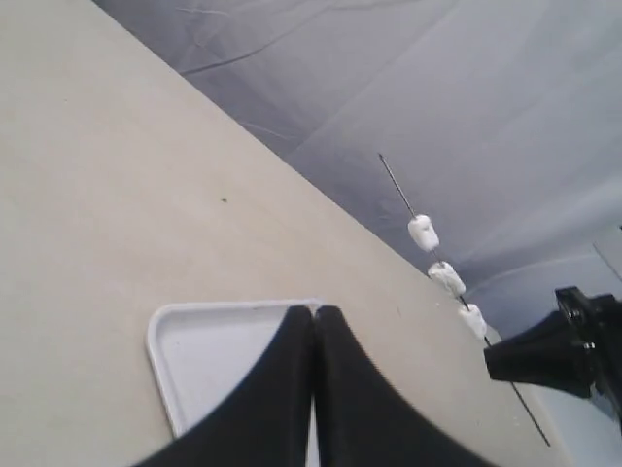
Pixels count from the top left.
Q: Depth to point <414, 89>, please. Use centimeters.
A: 85.2
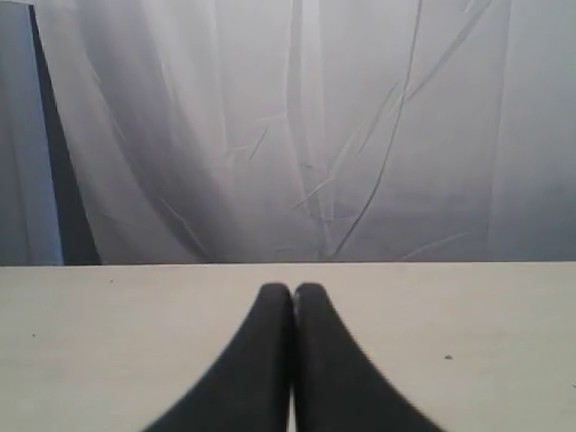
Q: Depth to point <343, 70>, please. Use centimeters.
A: 80.7
